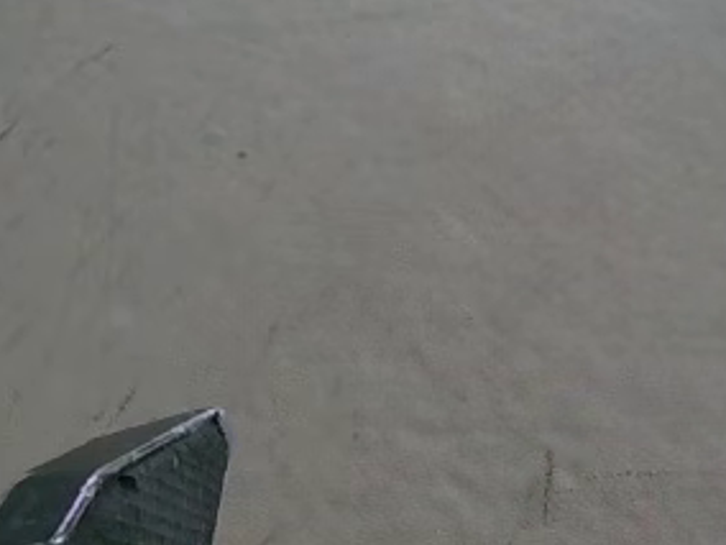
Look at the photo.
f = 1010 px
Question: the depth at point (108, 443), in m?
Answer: About 0.090 m from the camera.

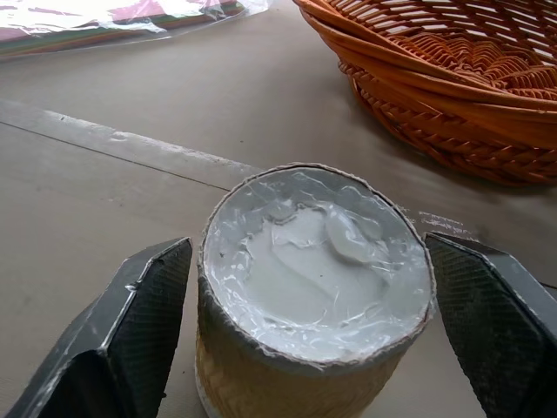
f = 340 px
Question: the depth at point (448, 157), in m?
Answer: About 0.197 m from the camera.

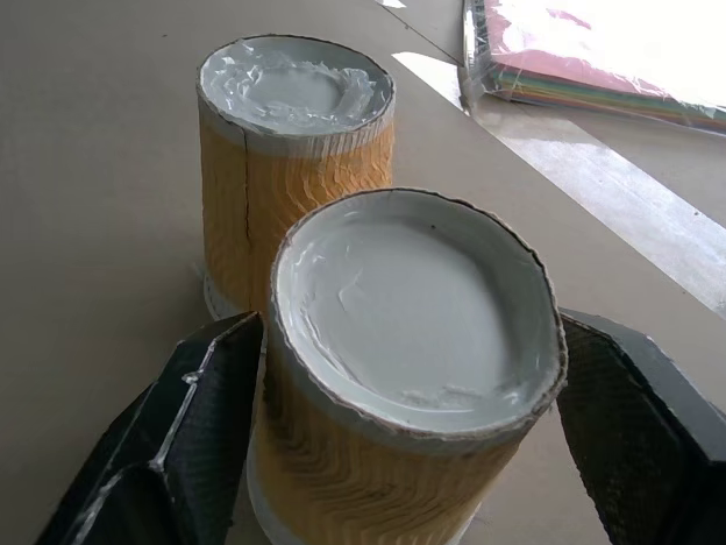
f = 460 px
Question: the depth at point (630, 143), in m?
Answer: About 0.269 m from the camera.

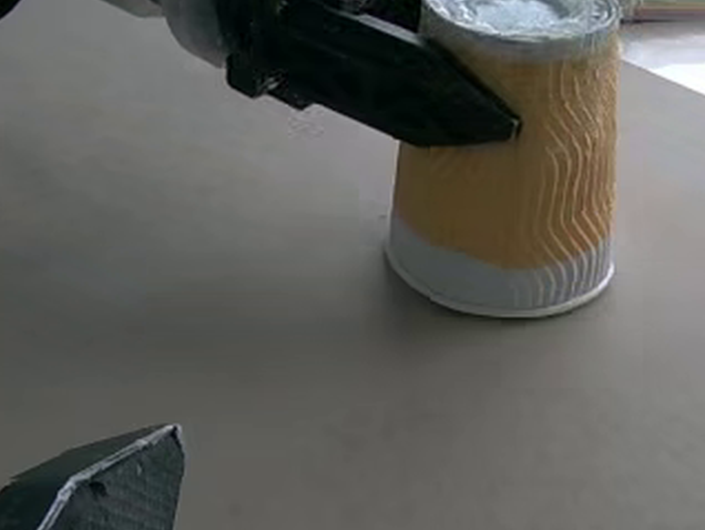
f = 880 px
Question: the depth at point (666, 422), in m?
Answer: About 0.226 m from the camera.

